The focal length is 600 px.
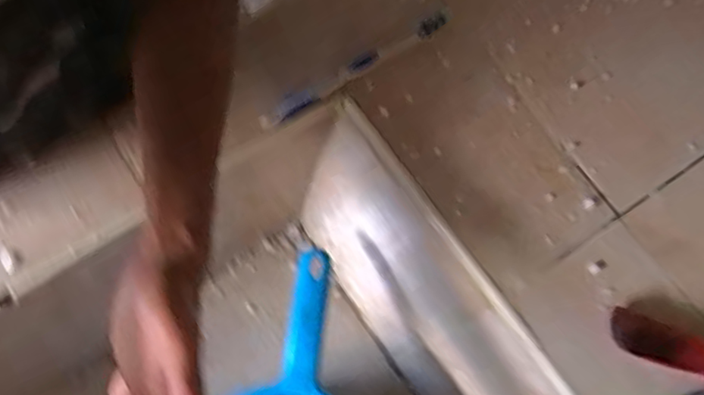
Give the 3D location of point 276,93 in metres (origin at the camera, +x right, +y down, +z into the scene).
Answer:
(-0.062, -0.086, 0.482)

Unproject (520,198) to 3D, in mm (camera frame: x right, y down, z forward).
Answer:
(132, 0, 492)

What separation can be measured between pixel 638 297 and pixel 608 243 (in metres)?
0.044

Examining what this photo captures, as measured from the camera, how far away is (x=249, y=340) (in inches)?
23.89

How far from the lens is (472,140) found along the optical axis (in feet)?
1.628

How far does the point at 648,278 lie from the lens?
19.27 inches

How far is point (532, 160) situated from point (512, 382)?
0.178 meters

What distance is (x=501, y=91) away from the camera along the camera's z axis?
0.515m

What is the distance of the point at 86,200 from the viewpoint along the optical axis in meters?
0.446

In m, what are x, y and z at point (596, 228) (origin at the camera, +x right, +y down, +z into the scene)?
(0.190, 0.024, 0.495)

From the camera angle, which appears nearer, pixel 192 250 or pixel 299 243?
pixel 192 250

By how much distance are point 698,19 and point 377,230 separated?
340mm

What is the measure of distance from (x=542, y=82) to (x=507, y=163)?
0.081 m

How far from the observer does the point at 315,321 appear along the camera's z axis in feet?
1.659

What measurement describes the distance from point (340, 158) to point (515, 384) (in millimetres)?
232

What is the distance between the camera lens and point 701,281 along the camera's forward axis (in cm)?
50.0

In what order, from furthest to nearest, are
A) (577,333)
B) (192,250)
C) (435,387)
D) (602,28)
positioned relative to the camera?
(435,387), (602,28), (577,333), (192,250)

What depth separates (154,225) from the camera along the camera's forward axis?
35.5cm

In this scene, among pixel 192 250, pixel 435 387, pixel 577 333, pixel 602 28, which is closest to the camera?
pixel 192 250

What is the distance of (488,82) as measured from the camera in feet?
1.695

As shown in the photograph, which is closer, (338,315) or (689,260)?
(689,260)

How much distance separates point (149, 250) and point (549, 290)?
0.993 feet
